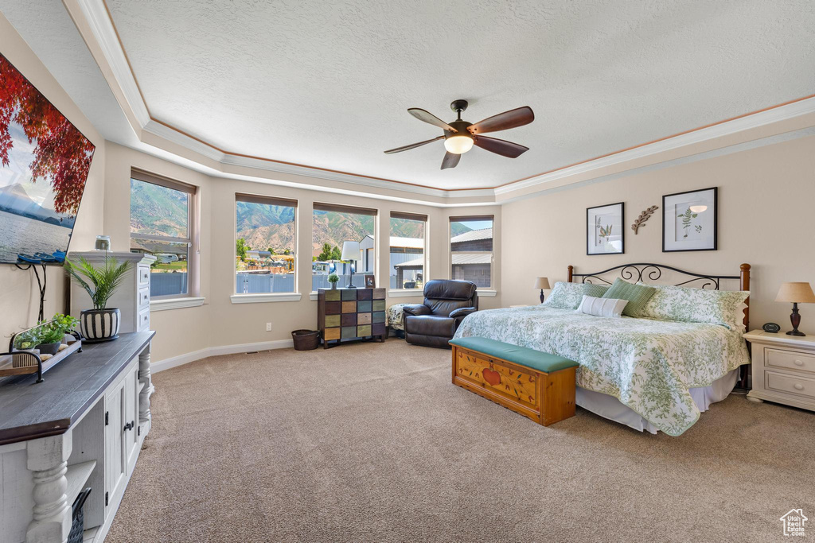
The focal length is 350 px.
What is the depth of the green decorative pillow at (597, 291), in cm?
430.5
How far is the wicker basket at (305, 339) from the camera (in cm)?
504.3
